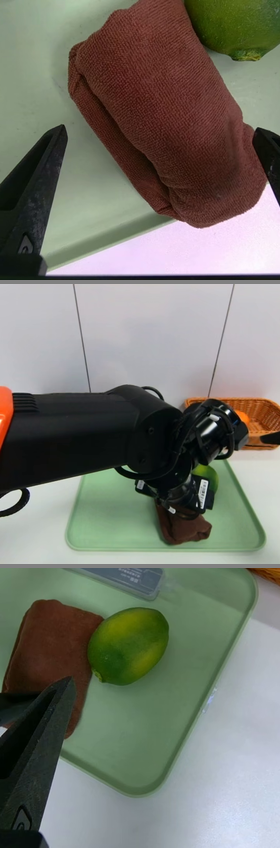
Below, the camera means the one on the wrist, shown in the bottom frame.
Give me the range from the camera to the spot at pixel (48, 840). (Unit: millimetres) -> 329 mm
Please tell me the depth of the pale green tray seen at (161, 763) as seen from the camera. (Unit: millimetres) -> 318 mm
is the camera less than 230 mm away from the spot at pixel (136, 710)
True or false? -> False
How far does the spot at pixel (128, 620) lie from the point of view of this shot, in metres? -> 0.279 m
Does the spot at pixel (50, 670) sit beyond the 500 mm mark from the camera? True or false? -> False
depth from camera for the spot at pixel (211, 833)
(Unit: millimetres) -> 302 mm
